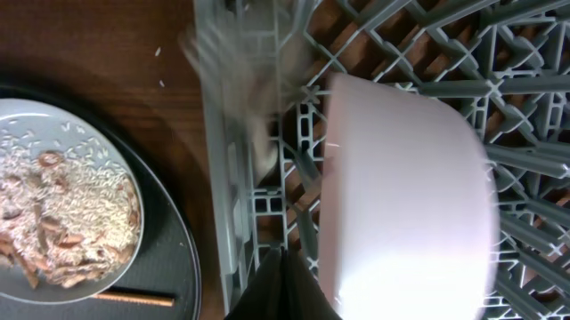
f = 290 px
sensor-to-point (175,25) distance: 239 mm
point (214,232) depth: 276 mm
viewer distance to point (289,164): 253 mm
